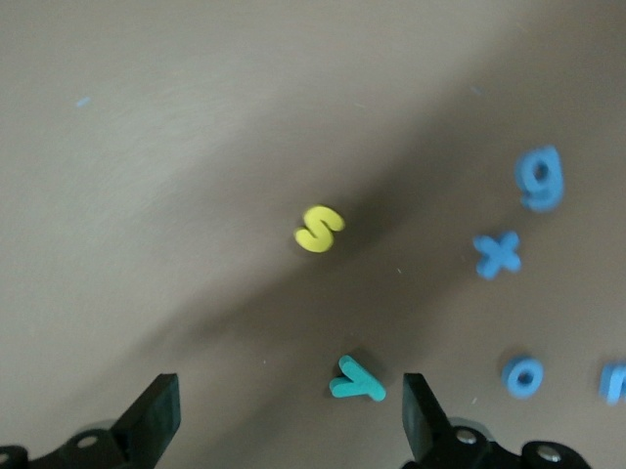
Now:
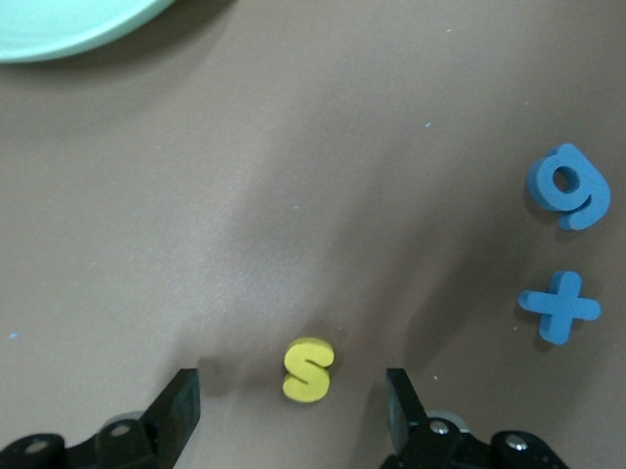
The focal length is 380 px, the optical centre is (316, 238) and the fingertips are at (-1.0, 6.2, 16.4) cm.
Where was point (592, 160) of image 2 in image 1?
[559, 165]
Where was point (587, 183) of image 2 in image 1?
[551, 178]
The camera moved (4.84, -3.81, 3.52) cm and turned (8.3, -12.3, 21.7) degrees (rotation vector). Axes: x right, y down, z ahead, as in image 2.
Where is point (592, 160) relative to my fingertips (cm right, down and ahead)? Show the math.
Same point in image 1: (559, 165)
Lens distortion: small
Without the rotation = (559, 165) rotated by (-8.3, 12.3, -21.7) degrees = (636, 101)
Shift in y = 101 − 160 = -59 px
Pixels from centre = 101 − 238 = -137 px
Depth = (focal length × move down − pixels from centre × move ahead) ÷ shift = (380 × (-3.81) − (-137) × 3.52) ÷ (-59) = (-1447.8 − (-482.24)) ÷ (-59) = -965.56 ÷ (-59) = 16.4 cm
Right of the camera ≈ 12.1 cm
Down from the camera ≈ -3.4 cm
Offset = (right, down, depth) − fingertips = (12.1, -3.4, 16.4) − (-1.0, 6.2, 16.4) = (13.1, -9.6, 0.0) cm
Between the fingers? no
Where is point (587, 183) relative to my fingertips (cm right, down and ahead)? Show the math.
Same point in image 1: (551, 178)
Lens distortion: small
Without the rotation = (551, 178) rotated by (-8.3, 12.3, -21.7) degrees = (634, 117)
Shift in y = 117 − 183 = -66 px
Pixels from centre = 117 − 238 = -121 px
Depth = (focal length × move down − pixels from centre × move ahead) ÷ shift = (380 × (-3.81) − (-121) × 3.52) ÷ (-66) = (-1447.8 − (-425.92)) ÷ (-66) = -1021.88 ÷ (-66) = 15.5 cm
Right of the camera ≈ 11.2 cm
Down from the camera ≈ -2.3 cm
Offset = (right, down, depth) − fingertips = (11.2, -2.3, 15.5) − (-1.0, 6.2, 16.4) = (12.2, -8.5, -0.9) cm
Between the fingers? no
